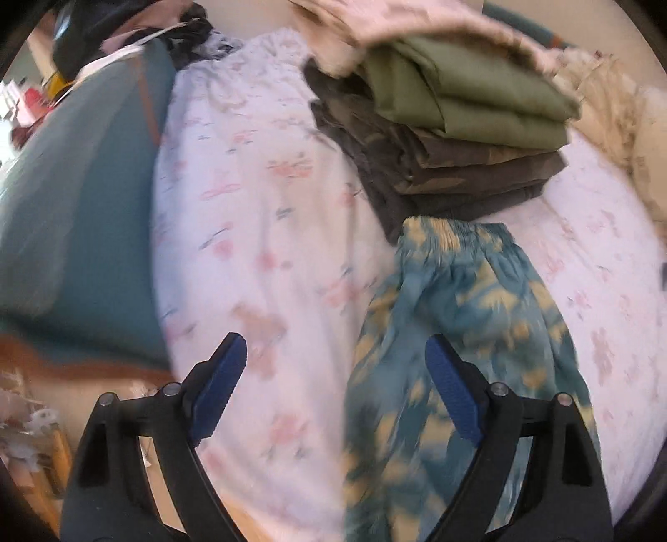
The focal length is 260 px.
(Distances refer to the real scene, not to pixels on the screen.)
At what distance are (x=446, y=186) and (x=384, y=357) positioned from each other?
15.1 centimetres

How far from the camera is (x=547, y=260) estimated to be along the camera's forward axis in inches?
9.56

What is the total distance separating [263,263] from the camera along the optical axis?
0.233 metres

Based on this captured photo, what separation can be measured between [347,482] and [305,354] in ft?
0.398

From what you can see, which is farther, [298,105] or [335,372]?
[298,105]

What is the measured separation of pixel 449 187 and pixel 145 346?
0.294m

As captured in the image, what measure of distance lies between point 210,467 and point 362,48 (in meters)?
0.369

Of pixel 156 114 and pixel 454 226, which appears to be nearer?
pixel 454 226

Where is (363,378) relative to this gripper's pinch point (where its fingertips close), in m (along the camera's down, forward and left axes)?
(0.052, 0.057, -0.022)

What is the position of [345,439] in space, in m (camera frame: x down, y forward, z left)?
(0.140, 0.177, -0.008)

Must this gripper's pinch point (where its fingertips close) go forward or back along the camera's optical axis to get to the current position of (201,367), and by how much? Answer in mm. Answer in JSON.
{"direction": "back", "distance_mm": 52}

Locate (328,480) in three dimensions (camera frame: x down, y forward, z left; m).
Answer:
(0.179, 0.162, 0.006)

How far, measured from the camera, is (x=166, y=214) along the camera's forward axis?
241 millimetres

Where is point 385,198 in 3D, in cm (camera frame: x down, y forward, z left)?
(-6.4, 22.8, -4.7)

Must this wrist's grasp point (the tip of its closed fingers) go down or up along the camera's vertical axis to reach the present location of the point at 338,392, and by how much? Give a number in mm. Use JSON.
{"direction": "down", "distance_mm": 69}

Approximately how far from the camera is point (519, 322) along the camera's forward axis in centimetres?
16.5

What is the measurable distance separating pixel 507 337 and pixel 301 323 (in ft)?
0.577

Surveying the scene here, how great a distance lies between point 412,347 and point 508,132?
206 mm

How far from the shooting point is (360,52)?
6.11 inches

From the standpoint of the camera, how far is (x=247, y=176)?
0.905ft

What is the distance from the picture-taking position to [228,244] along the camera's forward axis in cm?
23.5

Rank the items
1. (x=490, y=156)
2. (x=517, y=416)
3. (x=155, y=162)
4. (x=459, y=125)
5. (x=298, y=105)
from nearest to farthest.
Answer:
(x=517, y=416)
(x=459, y=125)
(x=490, y=156)
(x=155, y=162)
(x=298, y=105)

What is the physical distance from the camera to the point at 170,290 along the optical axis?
20.6 centimetres

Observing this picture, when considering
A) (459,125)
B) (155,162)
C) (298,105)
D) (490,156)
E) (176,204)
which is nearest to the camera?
(459,125)

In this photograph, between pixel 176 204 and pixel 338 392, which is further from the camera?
pixel 176 204

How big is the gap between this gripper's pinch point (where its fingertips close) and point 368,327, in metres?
0.079

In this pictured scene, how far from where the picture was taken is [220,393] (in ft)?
0.251
